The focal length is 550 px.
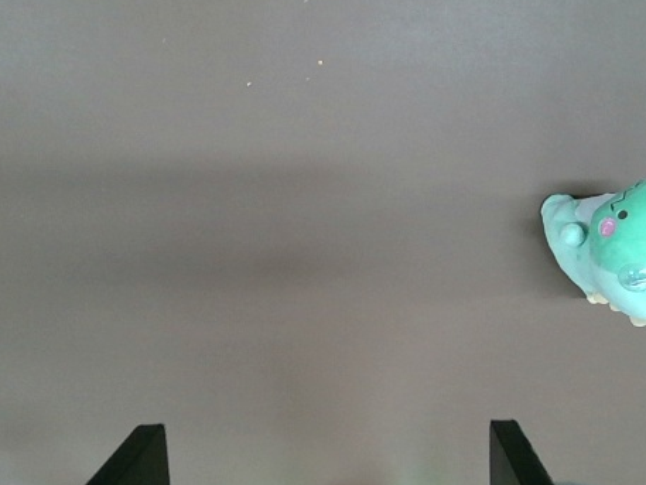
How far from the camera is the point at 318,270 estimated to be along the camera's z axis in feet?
2.117

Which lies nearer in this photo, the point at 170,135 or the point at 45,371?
the point at 170,135

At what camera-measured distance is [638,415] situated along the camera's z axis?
0.666 metres

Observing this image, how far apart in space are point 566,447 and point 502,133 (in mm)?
416

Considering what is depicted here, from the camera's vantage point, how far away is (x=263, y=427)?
2.337 ft

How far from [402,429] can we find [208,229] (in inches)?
13.72

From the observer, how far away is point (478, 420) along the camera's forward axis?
68.6 centimetres

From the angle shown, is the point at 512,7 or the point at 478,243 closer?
the point at 512,7

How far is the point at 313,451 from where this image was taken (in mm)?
717

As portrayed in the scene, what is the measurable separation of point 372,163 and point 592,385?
392 millimetres

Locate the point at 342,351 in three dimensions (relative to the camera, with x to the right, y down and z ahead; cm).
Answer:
(2.5, 13.3, 67.3)

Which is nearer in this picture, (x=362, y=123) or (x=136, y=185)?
(x=362, y=123)

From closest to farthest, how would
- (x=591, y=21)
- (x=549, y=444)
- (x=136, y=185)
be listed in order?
(x=591, y=21) → (x=136, y=185) → (x=549, y=444)

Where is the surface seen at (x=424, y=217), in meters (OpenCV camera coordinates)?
(0.116, -0.029, 0.617)

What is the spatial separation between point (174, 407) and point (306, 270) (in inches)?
9.99

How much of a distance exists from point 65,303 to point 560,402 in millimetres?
622

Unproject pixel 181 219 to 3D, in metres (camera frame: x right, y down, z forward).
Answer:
(-0.161, -0.026, 0.642)

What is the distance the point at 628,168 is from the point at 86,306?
25.63 inches

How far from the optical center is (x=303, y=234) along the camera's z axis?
2.080ft

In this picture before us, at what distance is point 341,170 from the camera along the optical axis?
0.610m

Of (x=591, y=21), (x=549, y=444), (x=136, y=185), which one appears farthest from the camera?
(x=549, y=444)

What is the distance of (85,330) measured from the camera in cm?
69.2

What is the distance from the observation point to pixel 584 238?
0.511m
